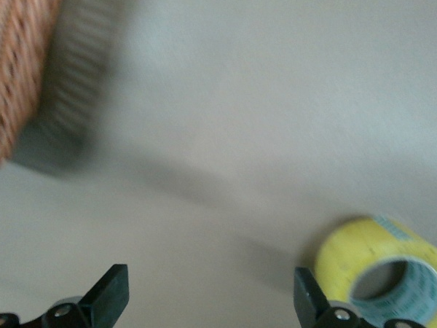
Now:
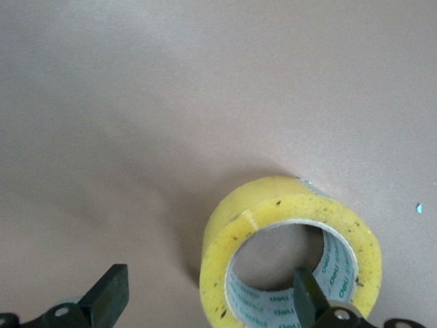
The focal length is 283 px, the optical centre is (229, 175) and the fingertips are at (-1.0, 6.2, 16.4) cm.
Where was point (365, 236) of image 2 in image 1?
out of view
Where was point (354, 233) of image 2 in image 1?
[430, 256]
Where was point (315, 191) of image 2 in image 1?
[392, 231]
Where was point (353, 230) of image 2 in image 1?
[429, 255]
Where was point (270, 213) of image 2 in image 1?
[369, 260]
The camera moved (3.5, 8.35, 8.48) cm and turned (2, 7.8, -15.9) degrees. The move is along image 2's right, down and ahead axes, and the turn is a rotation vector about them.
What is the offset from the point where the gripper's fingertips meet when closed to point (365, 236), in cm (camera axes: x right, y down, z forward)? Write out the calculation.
In image 1: out of view, so can't triangulate
Depth by eye ≈ 15.2 cm
Right of the camera = (x - centre x) * depth / focal length = (365 - 229) * 15.2 / 283 = 7.3 cm
Down from the camera = (y - centre y) * depth / focal length = (236 - 175) * 15.2 / 283 = 3.3 cm
From the fingertips = (right, down, depth) - fingertips = (7.3, 3.3, 15.2) - (-1.0, 6.2, 16.4) = (8.3, -2.9, -1.2) cm
Would closing now pinch that exact spot? no
